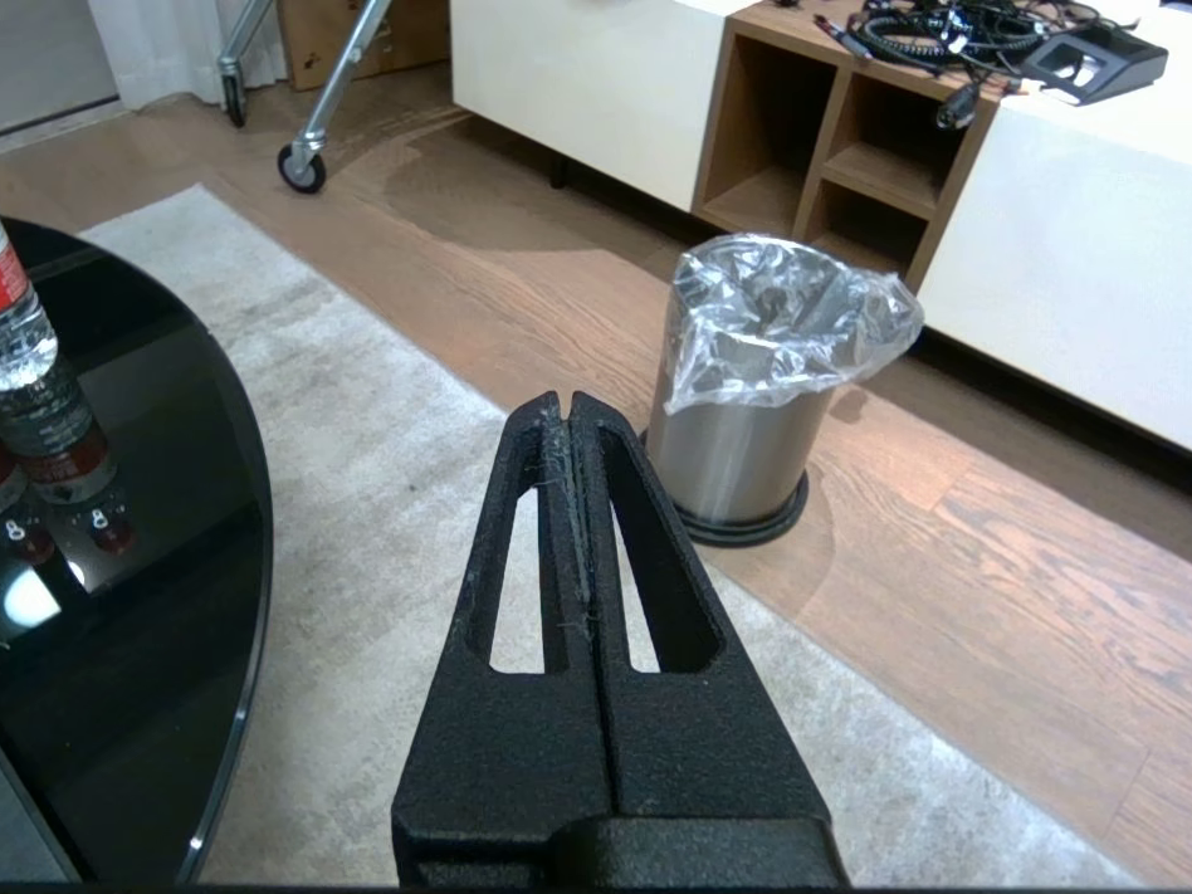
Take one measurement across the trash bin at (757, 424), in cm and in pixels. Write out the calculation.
Physical span ≈ 36.3 cm
Opposite edges: (719, 545), (814, 249)
Span in the image = √((814 − 719)² + (545 − 249)²) = 311 px
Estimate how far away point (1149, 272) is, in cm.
89.4
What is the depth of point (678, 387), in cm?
79.1
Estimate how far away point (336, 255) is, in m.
1.498
